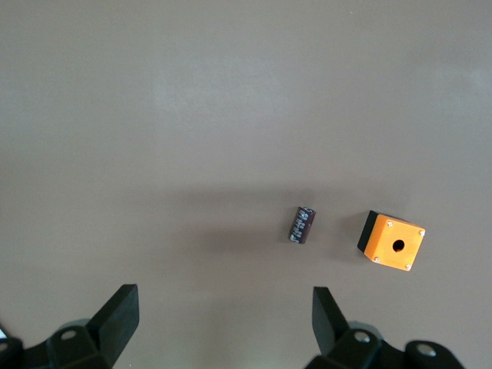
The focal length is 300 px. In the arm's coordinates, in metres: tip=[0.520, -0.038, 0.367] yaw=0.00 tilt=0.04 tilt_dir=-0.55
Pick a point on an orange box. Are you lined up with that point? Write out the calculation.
Orange box: at (390, 241)
Going straight down, the gripper lands at: (231, 190)
Error right in the image ≈ 0.262 m
Error up in the image ≈ -0.083 m
Image right, in the arm's axes = (cos(yaw), sin(yaw)) = (cos(0.00), sin(0.00)) = (1.000, 0.000)
Image up, in the arm's axes = (-sin(yaw), cos(yaw)) = (0.000, 1.000)
Move = error right × image right + error up × image up = 0.262 × (1.000, 0.000) + (-0.083) × (0.000, 1.000) = (0.262, -0.083) m
New position = tip + move = (0.520, -0.038) + (0.262, -0.083) = (0.782, -0.121) m
Distance to move = √(0.262² + (-0.083)²) = 0.275 m
Lined up (within 0.02 m)? 0.275 ≥ 0.02, so no
